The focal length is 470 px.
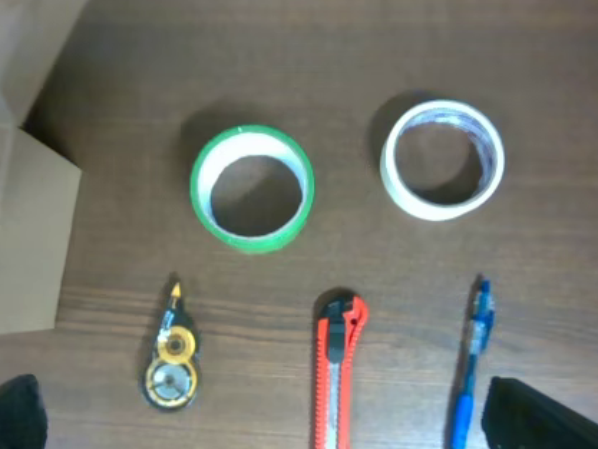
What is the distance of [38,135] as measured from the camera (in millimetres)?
387

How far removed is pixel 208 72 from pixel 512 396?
0.37 meters

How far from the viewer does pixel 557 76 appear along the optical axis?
1.333ft

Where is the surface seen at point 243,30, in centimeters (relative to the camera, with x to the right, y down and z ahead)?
(-4.9, -16.9, 40.6)

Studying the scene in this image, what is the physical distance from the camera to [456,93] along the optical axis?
40.1cm

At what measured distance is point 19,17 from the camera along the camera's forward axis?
343 millimetres

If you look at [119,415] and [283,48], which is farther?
[283,48]

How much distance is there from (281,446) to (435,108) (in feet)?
0.95

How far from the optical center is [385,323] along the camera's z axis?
37.1 cm

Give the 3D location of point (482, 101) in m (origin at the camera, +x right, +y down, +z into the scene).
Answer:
(0.153, -0.104, 0.401)

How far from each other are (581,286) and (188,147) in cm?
33.6

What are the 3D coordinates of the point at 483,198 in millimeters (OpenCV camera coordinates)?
(140, -20, 363)

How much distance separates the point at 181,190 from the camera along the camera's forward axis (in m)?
0.38

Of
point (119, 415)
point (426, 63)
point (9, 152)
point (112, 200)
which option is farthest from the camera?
point (426, 63)

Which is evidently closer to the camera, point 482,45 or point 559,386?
point 559,386

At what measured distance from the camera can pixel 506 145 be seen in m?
0.40

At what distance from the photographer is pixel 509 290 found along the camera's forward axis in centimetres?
37.7

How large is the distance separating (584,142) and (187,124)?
0.33m

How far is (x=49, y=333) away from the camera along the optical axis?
1.188 ft

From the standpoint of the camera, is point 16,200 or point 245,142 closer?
point 16,200

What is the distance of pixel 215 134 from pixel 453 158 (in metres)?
0.20

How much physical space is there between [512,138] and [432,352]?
188mm

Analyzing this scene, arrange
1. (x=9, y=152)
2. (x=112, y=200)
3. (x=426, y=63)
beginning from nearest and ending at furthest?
1. (x=9, y=152)
2. (x=112, y=200)
3. (x=426, y=63)
